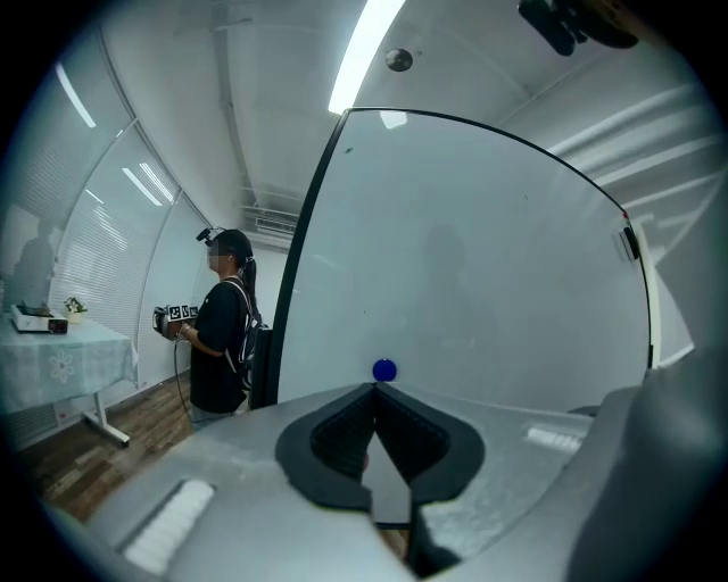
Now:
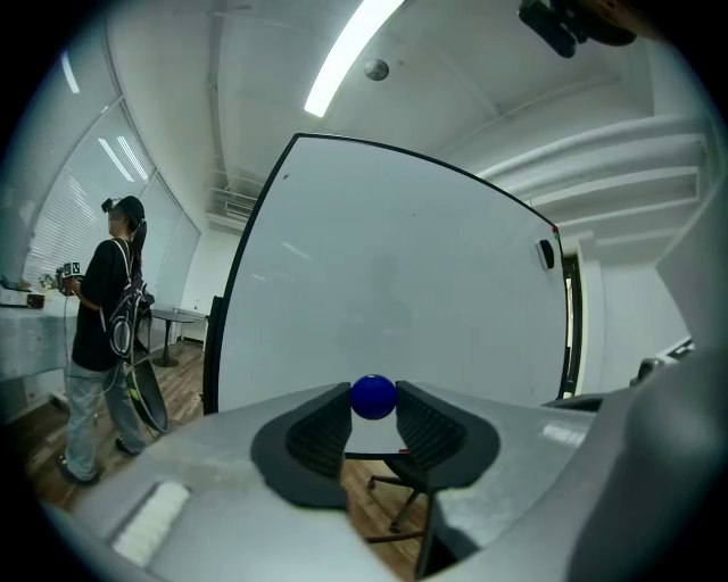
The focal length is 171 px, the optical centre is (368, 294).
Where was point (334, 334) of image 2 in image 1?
[464, 377]
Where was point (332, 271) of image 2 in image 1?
[451, 276]
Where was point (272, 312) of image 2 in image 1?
[359, 350]
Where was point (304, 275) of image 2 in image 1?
[408, 286]
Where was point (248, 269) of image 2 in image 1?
[309, 282]
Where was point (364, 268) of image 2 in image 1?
[493, 270]
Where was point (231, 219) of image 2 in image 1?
[263, 235]
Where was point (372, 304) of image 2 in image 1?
[510, 323]
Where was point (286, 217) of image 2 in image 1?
[360, 200]
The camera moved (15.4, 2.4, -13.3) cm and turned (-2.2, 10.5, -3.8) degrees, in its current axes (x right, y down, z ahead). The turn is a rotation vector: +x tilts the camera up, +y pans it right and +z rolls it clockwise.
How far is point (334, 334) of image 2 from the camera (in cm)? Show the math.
Same point in image 1: (464, 377)
Lens distortion: too large to triangulate
Estimated depth ≈ 35.6 cm
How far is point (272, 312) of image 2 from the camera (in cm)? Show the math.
Same point in image 1: (359, 350)
Lens distortion: too large to triangulate
Estimated depth ≈ 34.5 cm
